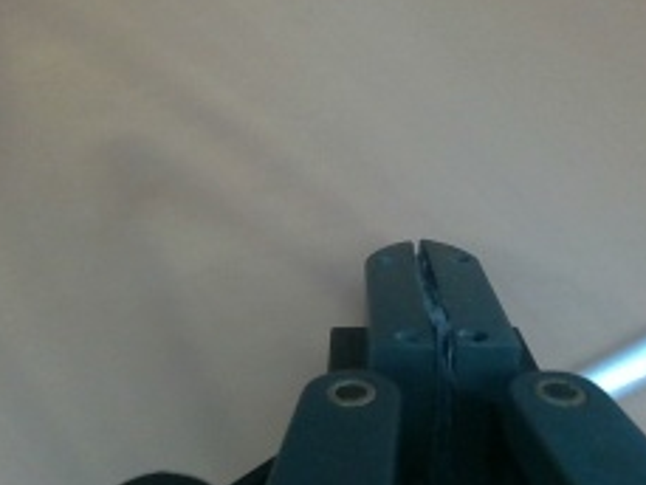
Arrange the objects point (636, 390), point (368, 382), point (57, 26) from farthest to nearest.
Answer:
point (57, 26)
point (636, 390)
point (368, 382)

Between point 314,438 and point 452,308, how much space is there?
0.027 metres

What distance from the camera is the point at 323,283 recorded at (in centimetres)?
11.8

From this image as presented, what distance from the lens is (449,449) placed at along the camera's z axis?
0.250 ft

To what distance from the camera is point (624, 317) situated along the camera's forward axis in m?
0.110

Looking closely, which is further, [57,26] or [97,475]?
[57,26]

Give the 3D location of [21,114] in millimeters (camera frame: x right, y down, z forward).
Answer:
(-63, -27, 133)

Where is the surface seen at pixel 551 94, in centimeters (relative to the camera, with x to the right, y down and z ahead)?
(4.6, -3.0, 12.1)

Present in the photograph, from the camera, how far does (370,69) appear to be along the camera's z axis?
0.126 m

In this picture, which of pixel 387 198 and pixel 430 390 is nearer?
pixel 430 390

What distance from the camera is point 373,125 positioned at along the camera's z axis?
0.405ft

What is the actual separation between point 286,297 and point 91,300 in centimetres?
3.8

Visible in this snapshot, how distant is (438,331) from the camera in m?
0.078

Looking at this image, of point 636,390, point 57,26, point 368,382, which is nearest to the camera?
point 368,382

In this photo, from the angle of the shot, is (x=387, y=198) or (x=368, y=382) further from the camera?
(x=387, y=198)

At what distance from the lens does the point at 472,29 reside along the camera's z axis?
0.125 metres

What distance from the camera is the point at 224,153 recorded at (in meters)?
0.126

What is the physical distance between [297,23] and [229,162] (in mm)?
33

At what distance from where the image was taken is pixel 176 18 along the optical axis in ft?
0.438

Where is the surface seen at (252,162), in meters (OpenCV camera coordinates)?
(-0.014, -0.016, 0.125)

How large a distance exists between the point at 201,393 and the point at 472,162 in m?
0.068

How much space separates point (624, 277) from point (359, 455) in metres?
0.076
